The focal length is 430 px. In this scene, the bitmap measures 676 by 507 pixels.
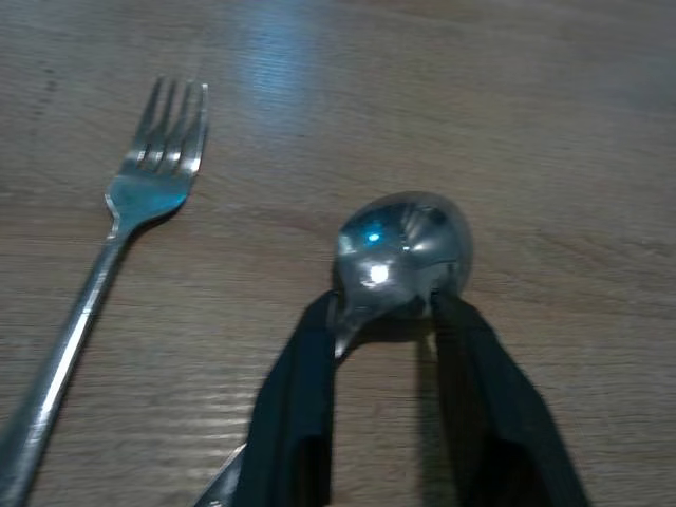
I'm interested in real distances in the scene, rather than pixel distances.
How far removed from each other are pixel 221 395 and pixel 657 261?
14.6 cm

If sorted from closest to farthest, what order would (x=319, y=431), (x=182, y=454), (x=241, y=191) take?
(x=319, y=431) < (x=182, y=454) < (x=241, y=191)

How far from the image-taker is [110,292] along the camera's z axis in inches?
4.30

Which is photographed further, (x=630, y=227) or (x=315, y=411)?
(x=630, y=227)

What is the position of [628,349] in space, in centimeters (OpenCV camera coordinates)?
(8.4, 2.9, 12.4)

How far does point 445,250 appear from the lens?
0.362 feet

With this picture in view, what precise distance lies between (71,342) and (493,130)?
158 mm

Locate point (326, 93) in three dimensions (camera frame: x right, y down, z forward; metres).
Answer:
(-0.005, -0.061, 0.169)

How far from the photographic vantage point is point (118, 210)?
117mm

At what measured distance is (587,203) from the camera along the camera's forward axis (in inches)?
6.12

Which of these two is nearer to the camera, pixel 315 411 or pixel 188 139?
pixel 315 411

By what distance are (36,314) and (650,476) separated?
0.503ft

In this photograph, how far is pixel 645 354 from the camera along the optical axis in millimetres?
124

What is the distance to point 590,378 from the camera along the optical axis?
116 millimetres

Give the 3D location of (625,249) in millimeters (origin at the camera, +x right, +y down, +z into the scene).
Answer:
(98, 1, 146)

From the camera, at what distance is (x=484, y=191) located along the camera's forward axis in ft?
0.49

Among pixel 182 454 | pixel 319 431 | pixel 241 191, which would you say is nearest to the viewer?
pixel 319 431

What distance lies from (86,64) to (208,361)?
12.7cm

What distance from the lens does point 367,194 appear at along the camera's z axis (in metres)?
0.14

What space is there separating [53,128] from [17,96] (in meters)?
0.02

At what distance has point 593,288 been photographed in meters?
0.13

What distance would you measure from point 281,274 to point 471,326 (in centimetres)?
5.6
